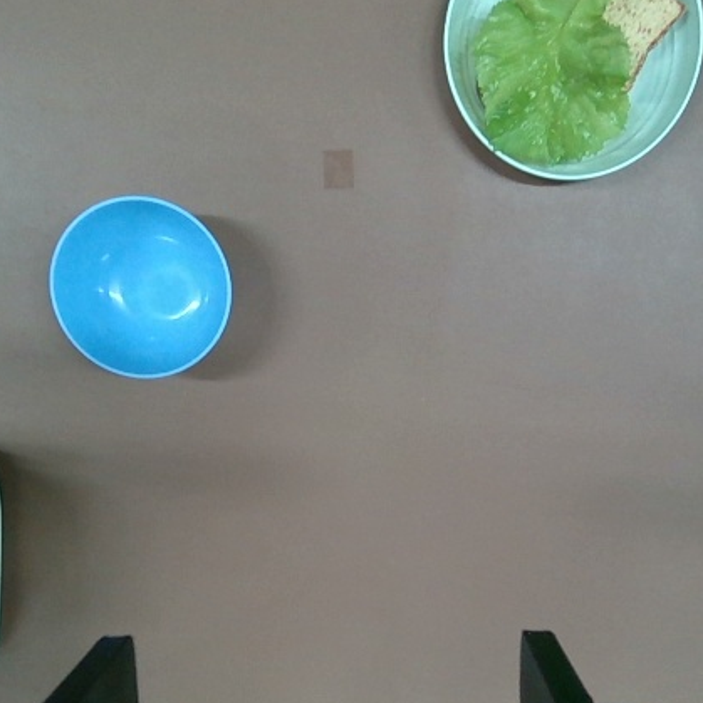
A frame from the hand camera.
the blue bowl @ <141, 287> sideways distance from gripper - 17.9 centimetres left
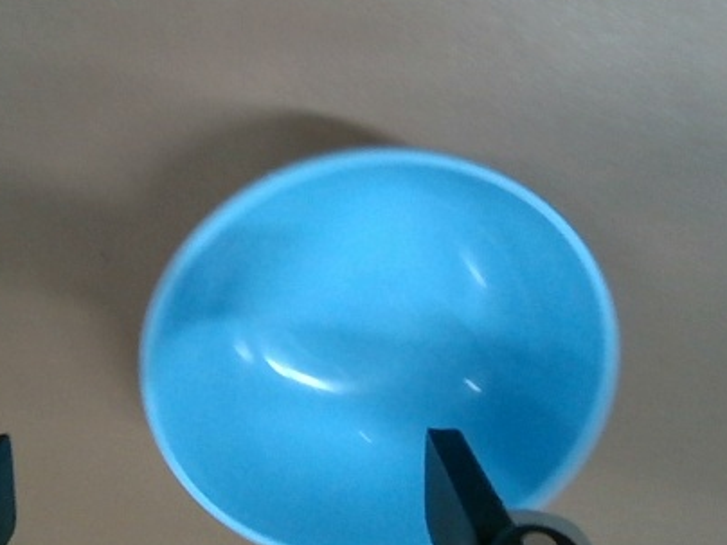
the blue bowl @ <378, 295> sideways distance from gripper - 5.0 centimetres right
